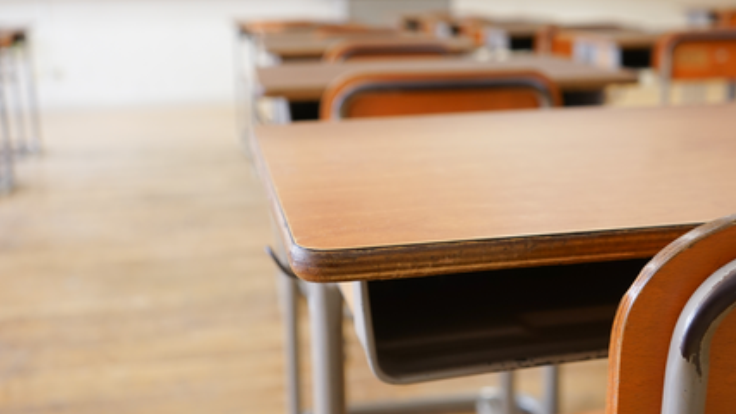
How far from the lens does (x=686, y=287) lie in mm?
510

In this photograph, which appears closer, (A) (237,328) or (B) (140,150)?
(A) (237,328)

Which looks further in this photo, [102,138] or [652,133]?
[102,138]

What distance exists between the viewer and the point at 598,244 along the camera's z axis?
2.15 ft

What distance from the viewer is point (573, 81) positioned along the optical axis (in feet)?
5.72

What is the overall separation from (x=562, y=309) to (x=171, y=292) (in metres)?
1.96

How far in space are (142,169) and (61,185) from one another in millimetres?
468

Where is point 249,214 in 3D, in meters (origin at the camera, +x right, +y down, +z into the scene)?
(-0.52, 0.03, 3.72)

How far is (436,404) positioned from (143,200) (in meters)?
2.46

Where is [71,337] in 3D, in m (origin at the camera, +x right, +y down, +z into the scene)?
(-0.84, 0.37, 2.44)

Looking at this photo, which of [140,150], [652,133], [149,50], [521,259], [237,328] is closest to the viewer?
[521,259]

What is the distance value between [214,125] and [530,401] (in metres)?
4.62

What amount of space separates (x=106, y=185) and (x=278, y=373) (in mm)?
2516

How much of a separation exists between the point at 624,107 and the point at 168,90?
650 cm

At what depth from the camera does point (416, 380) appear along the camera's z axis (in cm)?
91

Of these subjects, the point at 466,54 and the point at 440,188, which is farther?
the point at 466,54

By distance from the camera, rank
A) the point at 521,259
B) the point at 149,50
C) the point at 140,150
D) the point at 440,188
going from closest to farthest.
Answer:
1. the point at 521,259
2. the point at 440,188
3. the point at 140,150
4. the point at 149,50

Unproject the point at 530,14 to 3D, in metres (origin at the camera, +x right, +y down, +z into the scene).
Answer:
(1.52, -1.80, 7.92)

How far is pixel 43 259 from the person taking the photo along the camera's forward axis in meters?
3.16

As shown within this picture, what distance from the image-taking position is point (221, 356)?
228cm

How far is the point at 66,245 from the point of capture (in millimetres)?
3338

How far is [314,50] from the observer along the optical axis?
2727 mm

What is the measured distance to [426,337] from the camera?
38.4 inches
